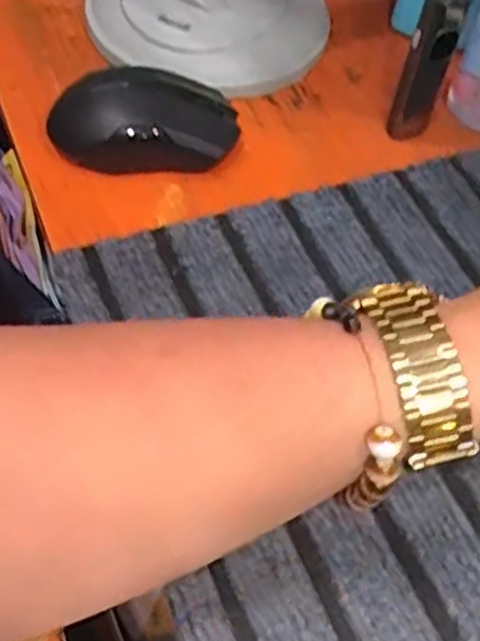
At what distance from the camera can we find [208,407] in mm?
240

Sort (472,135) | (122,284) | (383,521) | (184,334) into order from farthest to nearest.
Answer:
(472,135)
(122,284)
(383,521)
(184,334)

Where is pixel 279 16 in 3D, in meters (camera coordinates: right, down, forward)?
(0.024, -0.187, 0.480)

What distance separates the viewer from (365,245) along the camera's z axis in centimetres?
40.6

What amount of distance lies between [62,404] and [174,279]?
15.1cm

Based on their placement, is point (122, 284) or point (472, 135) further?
point (472, 135)

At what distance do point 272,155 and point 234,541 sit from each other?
242 millimetres

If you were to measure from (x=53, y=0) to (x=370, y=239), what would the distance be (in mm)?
285

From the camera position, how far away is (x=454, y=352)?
0.25 metres

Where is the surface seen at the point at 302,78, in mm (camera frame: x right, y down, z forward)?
(38, -150, 484)

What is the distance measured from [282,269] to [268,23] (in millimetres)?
178

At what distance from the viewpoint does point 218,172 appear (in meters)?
0.43

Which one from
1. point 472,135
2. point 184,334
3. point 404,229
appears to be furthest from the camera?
point 472,135

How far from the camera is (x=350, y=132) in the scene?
0.47m

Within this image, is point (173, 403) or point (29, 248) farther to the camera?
point (29, 248)

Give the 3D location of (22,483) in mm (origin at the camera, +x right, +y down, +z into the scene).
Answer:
(-65, 49, 232)

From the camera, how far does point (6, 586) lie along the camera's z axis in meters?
0.24

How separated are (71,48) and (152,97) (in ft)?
0.46

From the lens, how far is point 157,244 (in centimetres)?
39.3

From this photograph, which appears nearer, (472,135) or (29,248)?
(472,135)

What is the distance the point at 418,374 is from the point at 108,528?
0.11 m

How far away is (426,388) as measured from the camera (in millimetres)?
247

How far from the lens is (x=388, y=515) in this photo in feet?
1.04
